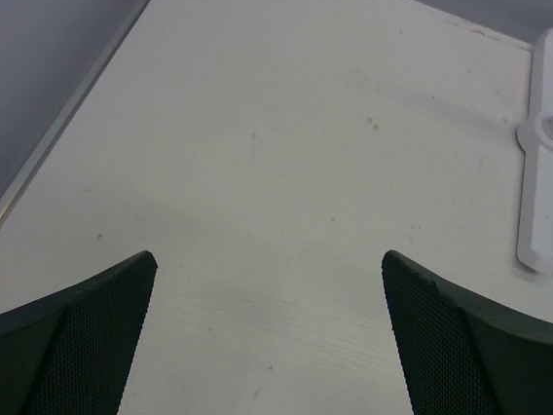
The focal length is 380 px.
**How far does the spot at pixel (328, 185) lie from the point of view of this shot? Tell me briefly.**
Maybe 0.402 m.

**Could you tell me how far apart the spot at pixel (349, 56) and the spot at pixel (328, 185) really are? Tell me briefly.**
Looks like 0.188 m.

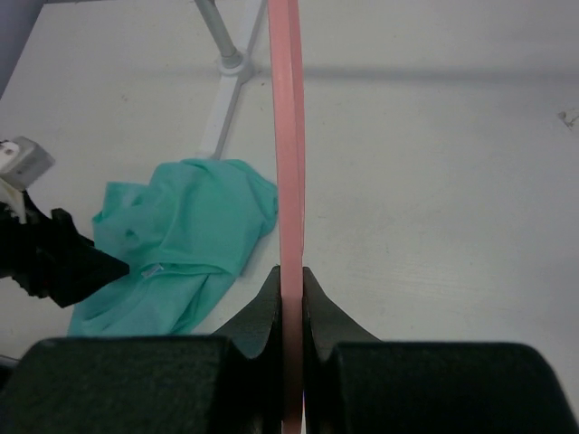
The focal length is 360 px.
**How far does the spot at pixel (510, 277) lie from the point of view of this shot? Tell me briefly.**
Maybe 0.423 m.

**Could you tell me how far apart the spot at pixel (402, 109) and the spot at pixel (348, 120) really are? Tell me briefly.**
Looks like 0.079 m.

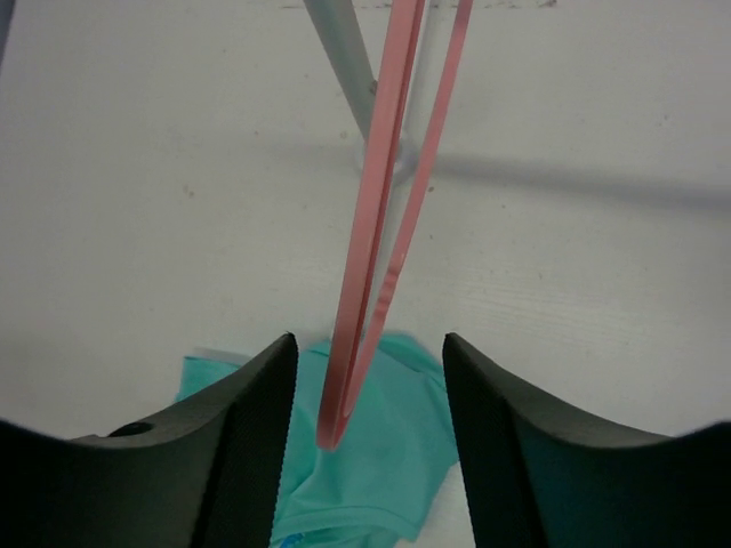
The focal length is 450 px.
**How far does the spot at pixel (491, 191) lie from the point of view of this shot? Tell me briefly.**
Maybe 0.431 m.

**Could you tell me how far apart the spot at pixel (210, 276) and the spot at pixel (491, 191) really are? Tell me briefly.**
Looks like 0.303 m.

